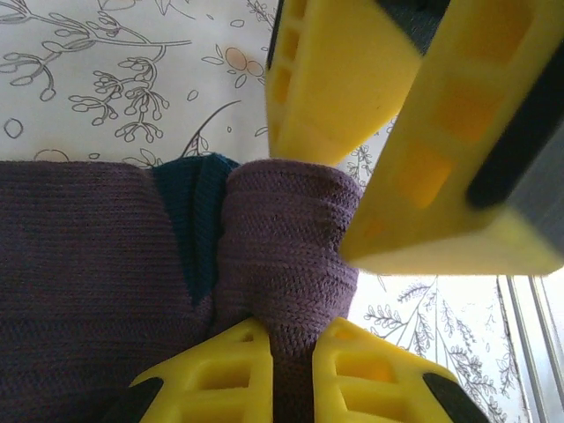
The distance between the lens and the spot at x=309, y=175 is 9 centimetres.
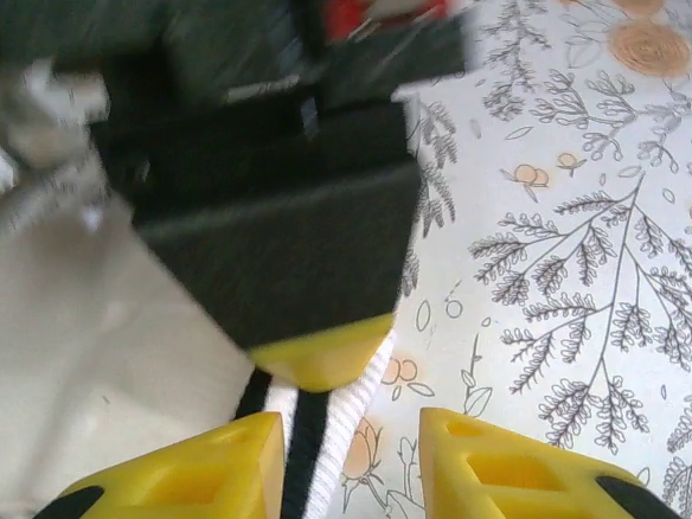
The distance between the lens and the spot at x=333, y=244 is 9 centimetres.
